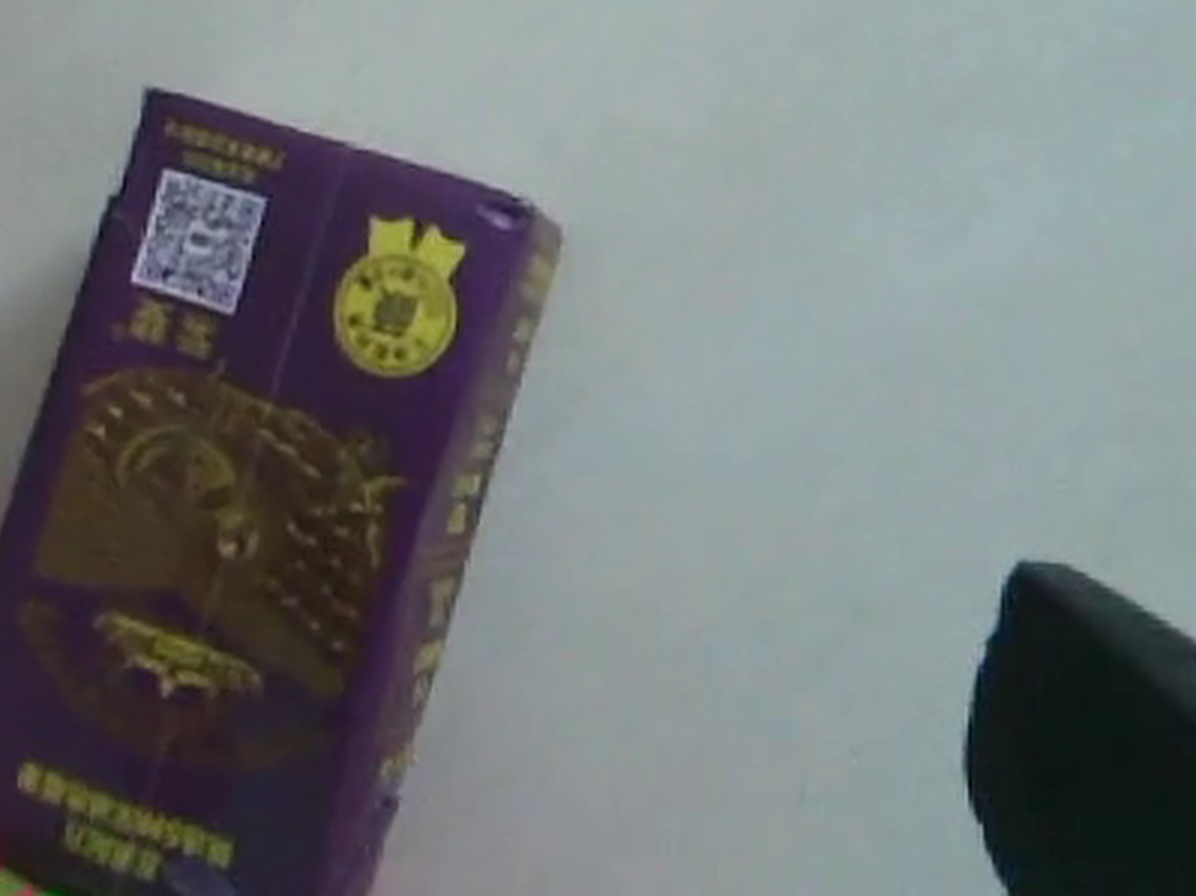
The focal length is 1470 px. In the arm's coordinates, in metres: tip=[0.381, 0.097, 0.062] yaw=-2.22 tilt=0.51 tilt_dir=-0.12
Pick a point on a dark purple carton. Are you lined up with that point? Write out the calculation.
Dark purple carton: pixel (250, 525)
Where the gripper would land: (541, 563)
Offset right in the image ≈ -0.026 m
Offset up in the image ≈ 0.006 m
Image right, in the arm's axes = (cos(yaw), sin(yaw)) = (cos(-2.22), sin(-2.22)) = (-0.605, -0.797)
Image up, in the arm's axes = (-sin(yaw), cos(yaw)) = (0.797, -0.605)
Move = offset right · image right + offset up · image up = -0.026 · (-0.605, -0.797) + 0.006 · (0.797, -0.605) = (0.021, 0.017) m
Target = tip + move = (0.381, 0.097) + (0.021, 0.017) = (0.402, 0.114) m
Distance to move = √(0.021² + 0.017²) = 0.027 m
Lined up (within 0.02 m)? 0.027 ≥ 0.02, so no
